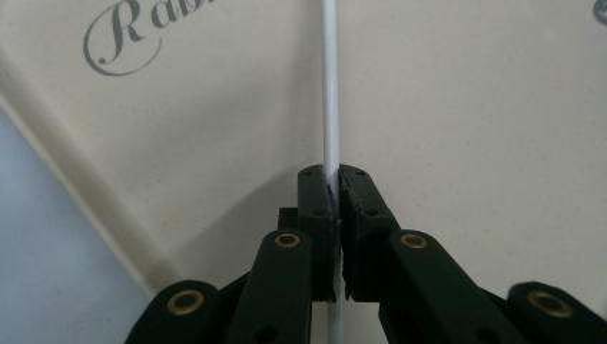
**At what distance from the camera does pixel x=554, y=27 appear, in inches?**
6.5 in.

**From the camera, how far is pixel x=292, y=32, in inches?**
5.5 in.

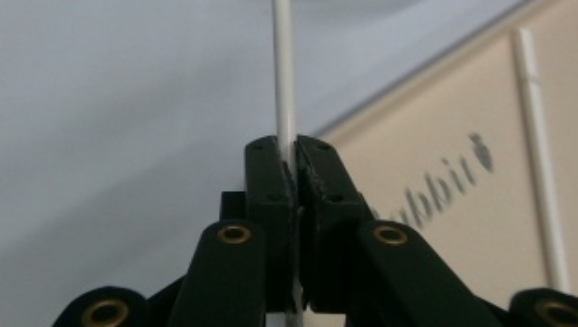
**At what distance from the camera does pixel x=560, y=173 appear, in inches?**
8.5 in.

**From the camera, how far is pixel x=495, y=71, in inches?**
9.1 in.

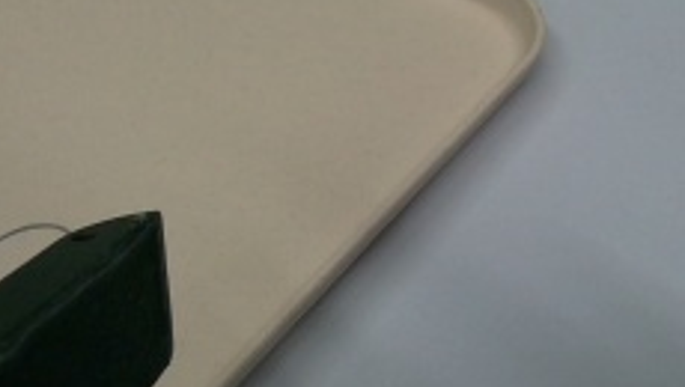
**At what distance from the camera does pixel x=84, y=284 appear, in inches?**
3.0 in.

**From the camera, how far is pixel x=135, y=180, in inches?**
7.9 in.

